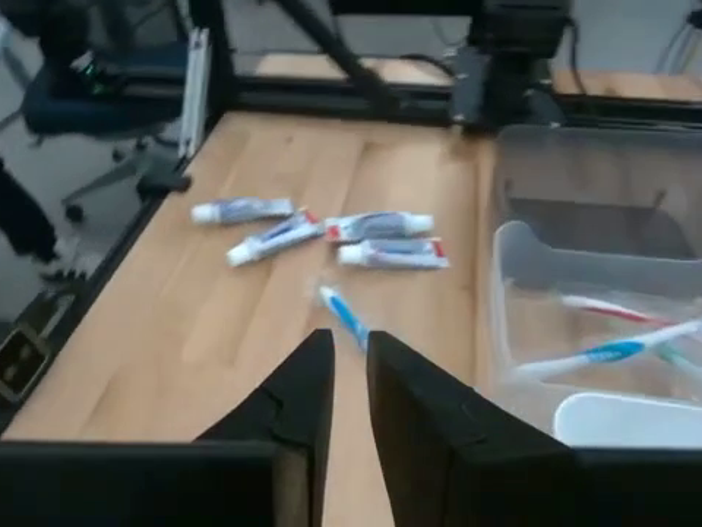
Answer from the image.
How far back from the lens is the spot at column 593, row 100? It's 57.0 cm away.
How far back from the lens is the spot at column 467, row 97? It's 55.4 cm away.
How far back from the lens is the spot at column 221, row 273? It's 41.8 cm away.
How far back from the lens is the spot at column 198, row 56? It's 53.5 cm away.
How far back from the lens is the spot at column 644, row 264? It's 35.3 cm away.
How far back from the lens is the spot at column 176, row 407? It's 33.3 cm away.
